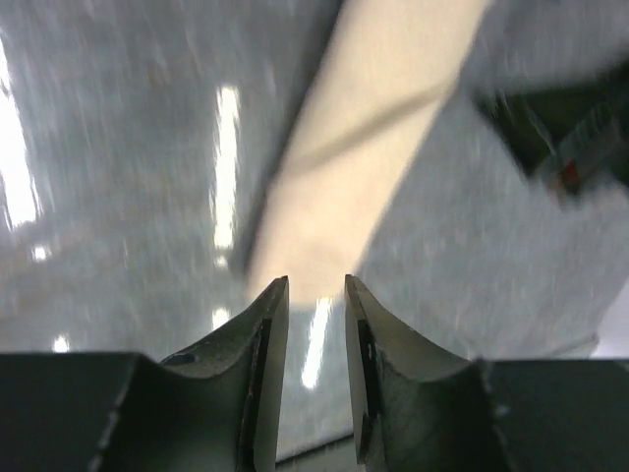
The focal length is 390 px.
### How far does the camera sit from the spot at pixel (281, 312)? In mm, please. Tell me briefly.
It's about 119 mm away.

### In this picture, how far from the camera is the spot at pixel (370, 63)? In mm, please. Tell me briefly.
The camera is 201 mm from the spot at pixel (370, 63).

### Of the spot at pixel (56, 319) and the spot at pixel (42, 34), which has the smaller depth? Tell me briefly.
The spot at pixel (42, 34) is closer.

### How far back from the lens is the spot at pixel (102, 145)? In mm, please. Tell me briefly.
188 mm from the camera.

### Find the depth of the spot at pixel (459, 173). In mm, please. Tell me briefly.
Around 316 mm.

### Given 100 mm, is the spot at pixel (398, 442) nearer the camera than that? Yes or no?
yes

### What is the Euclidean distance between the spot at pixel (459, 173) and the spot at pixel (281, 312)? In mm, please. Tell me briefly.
I'd say 246 mm.

